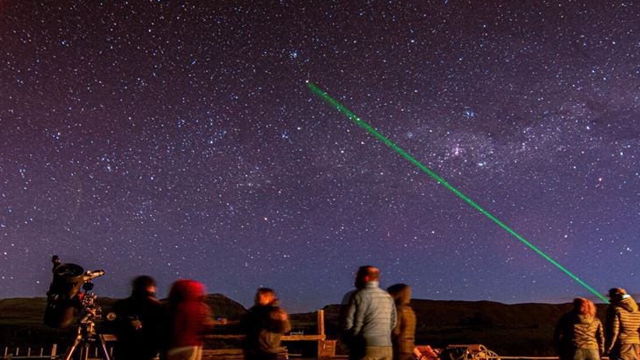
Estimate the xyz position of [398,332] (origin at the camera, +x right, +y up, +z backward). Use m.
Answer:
(0.98, -1.93, -6.16)

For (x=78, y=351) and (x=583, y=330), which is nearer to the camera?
(x=78, y=351)

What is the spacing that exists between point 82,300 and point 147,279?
2779mm

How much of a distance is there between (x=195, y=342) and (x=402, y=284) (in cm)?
260

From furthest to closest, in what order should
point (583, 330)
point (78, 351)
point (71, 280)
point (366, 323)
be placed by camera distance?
1. point (583, 330)
2. point (366, 323)
3. point (78, 351)
4. point (71, 280)

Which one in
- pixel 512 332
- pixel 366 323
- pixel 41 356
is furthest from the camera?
pixel 512 332

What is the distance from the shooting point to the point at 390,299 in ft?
18.0

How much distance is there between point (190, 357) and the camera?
5628 mm

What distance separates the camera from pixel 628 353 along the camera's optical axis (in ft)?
24.2

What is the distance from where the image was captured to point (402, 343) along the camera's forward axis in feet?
20.2

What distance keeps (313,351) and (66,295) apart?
9.96m

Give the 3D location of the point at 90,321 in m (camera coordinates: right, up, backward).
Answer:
(-1.47, -0.92, -3.24)

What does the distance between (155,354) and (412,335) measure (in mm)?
3075

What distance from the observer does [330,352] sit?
1231cm

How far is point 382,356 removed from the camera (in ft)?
17.3

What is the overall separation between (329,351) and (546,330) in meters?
60.1

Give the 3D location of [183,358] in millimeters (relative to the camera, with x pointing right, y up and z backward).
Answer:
(-1509, -2008, -5530)

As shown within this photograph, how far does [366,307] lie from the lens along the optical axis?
5.33 m

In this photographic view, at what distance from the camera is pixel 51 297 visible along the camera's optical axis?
3.21 meters

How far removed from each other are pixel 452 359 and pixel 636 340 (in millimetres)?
4493

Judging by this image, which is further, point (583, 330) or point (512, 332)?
point (512, 332)

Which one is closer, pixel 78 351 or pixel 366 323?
pixel 78 351

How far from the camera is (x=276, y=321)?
733 centimetres
